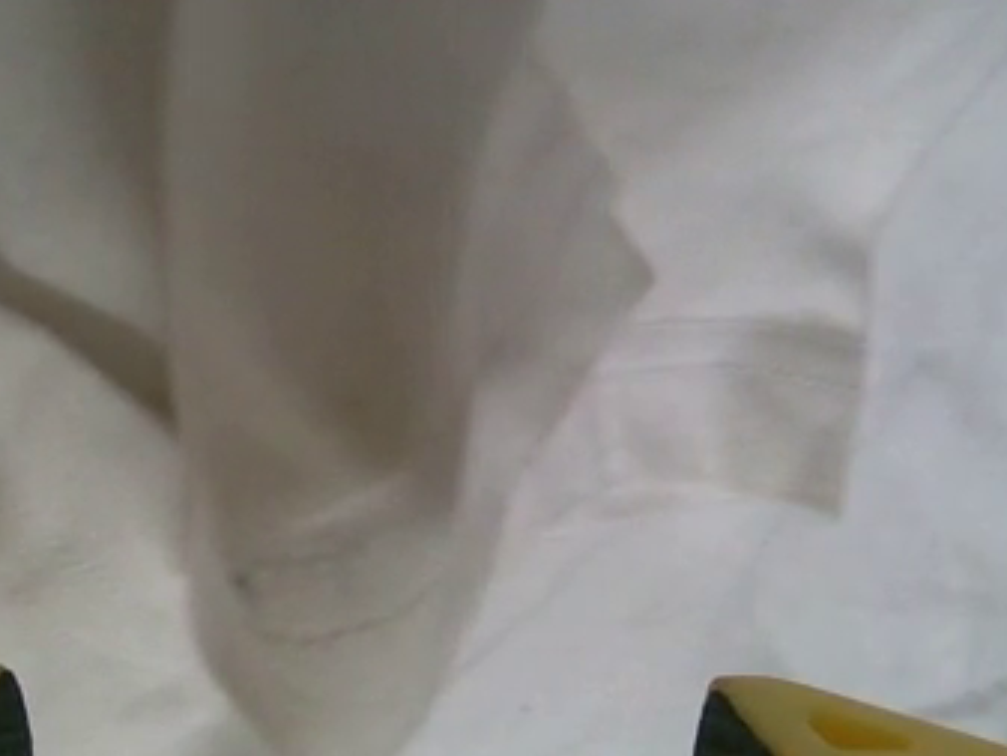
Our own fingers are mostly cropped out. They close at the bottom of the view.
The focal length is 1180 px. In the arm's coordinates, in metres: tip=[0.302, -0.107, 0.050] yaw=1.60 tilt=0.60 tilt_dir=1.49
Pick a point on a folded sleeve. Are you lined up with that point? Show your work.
Folded sleeve: pixel (372, 473)
Where the gripper would land, going straight down: (162, 490)
Gap right in the image ≈ 0.026 m
Gap up in the image ≈ -0.009 m
Image right, in the arm's axes = (cos(yaw), sin(yaw)) = (cos(1.60), sin(1.60)) = (-0.029, 1.000)
Image up, in the arm's axes = (-sin(yaw), cos(yaw)) = (-1.000, -0.029)
Move = gap right × image right + gap up × image up = 0.026 × (-0.029, 1.000) + (-0.009) × (-1.000, -0.029) = (0.008, 0.026) m
Goal = tip + move = (0.302, -0.107) + (0.008, 0.026) = (0.310, -0.081) m
Distance to move = √(0.008² + 0.026²) = 0.027 m
Lined up (within 0.02 m)? 0.027 ≥ 0.02, so no
